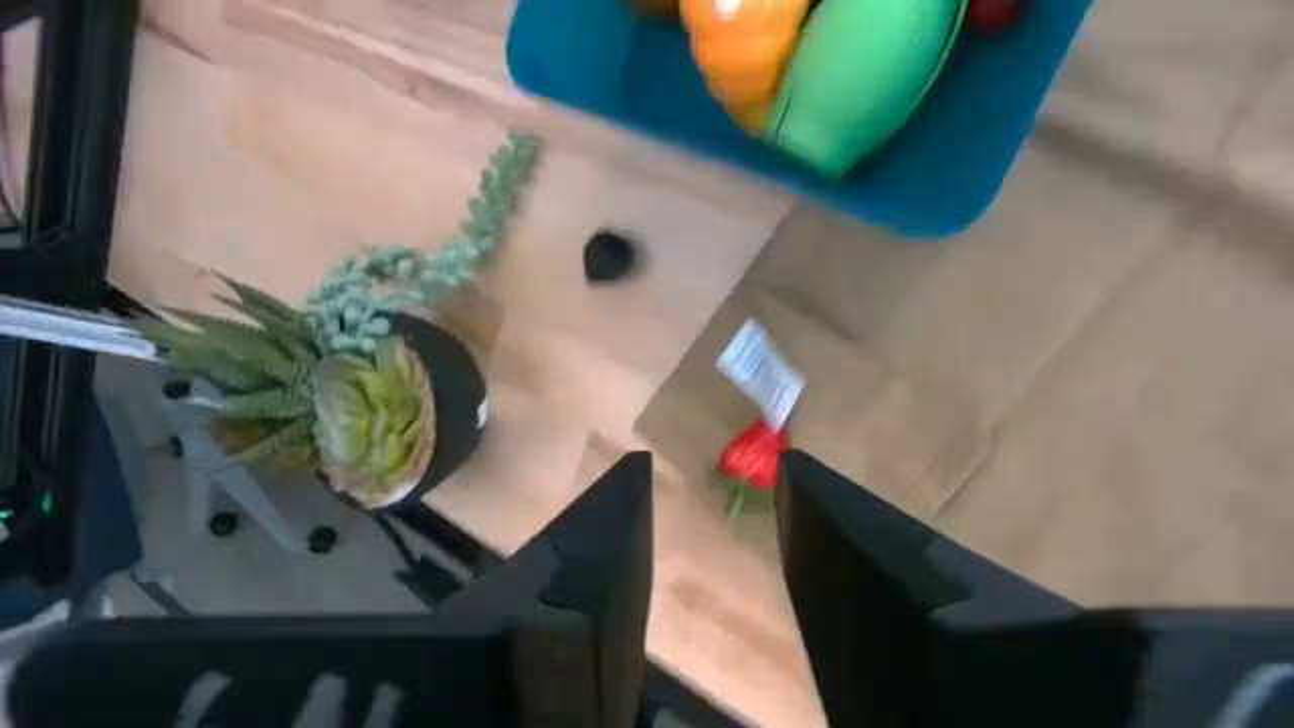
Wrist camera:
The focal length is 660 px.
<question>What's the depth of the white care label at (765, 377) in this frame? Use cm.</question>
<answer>28.5 centimeters</answer>
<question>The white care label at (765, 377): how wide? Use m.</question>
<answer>0.024 meters</answer>
